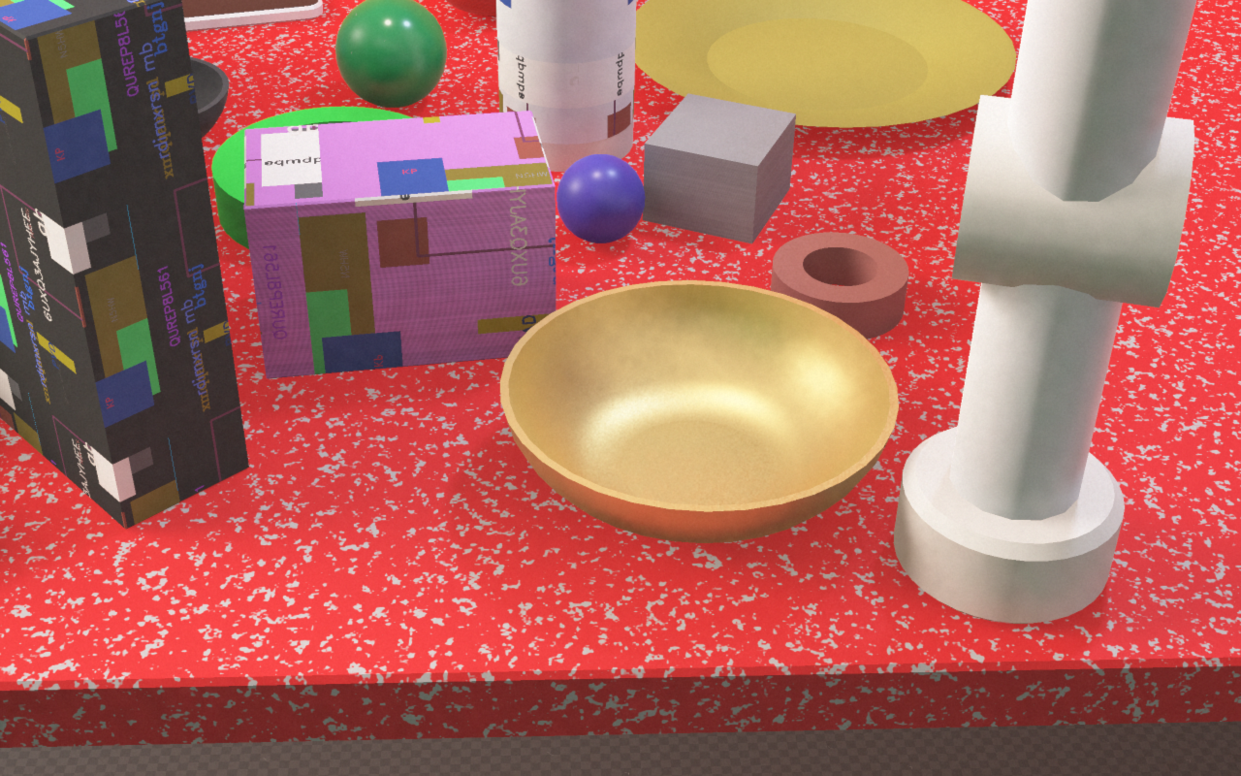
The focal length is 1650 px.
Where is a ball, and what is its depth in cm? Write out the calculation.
Position in the image: (600, 198)
Edges: (600, 154), (600, 242)
Apparent size = 242 − 154 = 88 px
Actual size ≈ 3.9 cm
Distance from the camera = focal length × actual size ÷ apparent size = 1650 × 3.9 ÷ 88 = 73.1 cm
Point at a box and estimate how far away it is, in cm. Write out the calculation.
Position in the image: (398, 241)
Edges: (250, 254), (555, 234)
Apparent size = √((555 − 250)² + (254 − 234)²) = 306 px
Actual size ≈ 11.6 cm
Distance from the camera = focal length × actual size ÷ apparent size = 1650 × 11.6 ÷ 306 = 62.5 cm
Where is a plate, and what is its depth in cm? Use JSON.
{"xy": [827, 56], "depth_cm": 91.1}
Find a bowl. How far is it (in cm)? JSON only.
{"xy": [698, 408], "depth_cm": 64.0}
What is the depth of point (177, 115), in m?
0.52
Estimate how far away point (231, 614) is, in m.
0.55
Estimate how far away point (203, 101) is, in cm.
83.4
